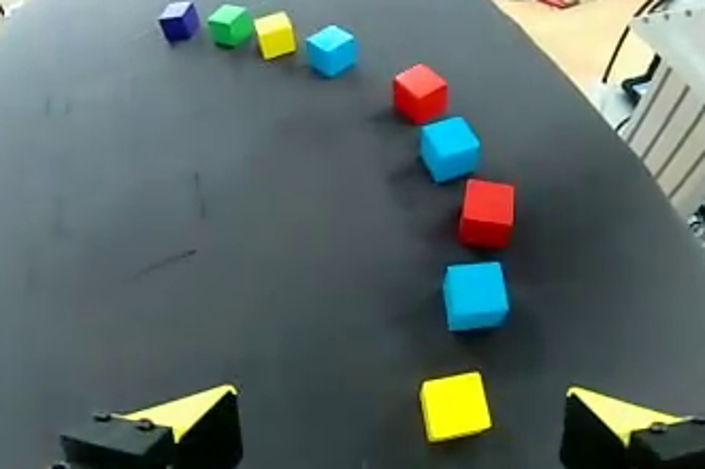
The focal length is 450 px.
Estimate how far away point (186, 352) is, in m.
0.252
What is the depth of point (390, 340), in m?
0.261
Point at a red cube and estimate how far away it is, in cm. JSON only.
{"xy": [418, 88], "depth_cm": 32.3}
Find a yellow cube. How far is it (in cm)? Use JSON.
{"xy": [452, 401], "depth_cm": 21.4}
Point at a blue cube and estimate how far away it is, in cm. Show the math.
Location: (476, 286)
Opposite edges: (472, 265), (479, 329)
Apparent size = sqrt((479 - 472)**2 + (329 - 265)**2) = 64 px
True size ~ 3.6 cm
Distance from the camera = focal length * true size / apparent size = 450 * 3.6 / 64 = 25.3 cm
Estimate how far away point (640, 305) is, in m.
0.271
